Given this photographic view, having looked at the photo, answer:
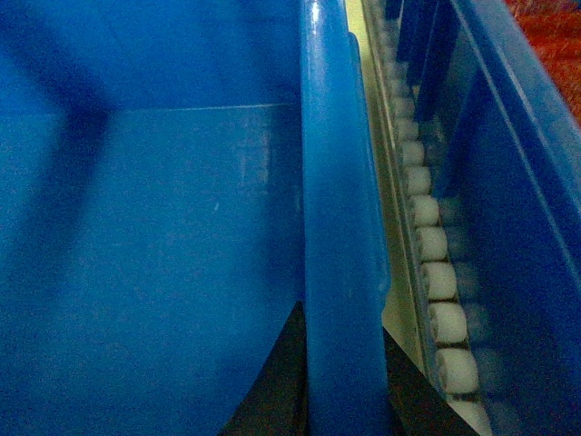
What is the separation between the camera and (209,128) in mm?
301

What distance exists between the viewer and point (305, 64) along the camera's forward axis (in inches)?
4.10

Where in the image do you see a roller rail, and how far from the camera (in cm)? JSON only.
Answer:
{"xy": [436, 272], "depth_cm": 30.4}

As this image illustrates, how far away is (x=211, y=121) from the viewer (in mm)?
304

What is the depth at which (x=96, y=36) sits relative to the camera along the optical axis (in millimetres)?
246

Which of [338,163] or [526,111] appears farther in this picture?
[526,111]

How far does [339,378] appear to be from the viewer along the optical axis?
0.069 metres

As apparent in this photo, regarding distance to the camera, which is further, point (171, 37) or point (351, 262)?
point (171, 37)

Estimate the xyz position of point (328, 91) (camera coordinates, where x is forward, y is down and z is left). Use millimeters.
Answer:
(99, -36, -9)

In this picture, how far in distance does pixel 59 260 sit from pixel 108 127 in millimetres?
119

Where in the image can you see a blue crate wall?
(517, 182)

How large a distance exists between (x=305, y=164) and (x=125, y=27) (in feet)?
0.725

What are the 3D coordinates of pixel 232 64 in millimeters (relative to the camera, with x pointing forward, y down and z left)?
(270, -120, 47)

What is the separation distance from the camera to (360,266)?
3.07 inches

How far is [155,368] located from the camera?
0.721 feet

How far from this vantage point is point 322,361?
7.1cm

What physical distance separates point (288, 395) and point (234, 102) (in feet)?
0.921

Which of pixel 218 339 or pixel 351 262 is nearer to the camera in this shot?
pixel 351 262

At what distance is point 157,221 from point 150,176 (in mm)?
41
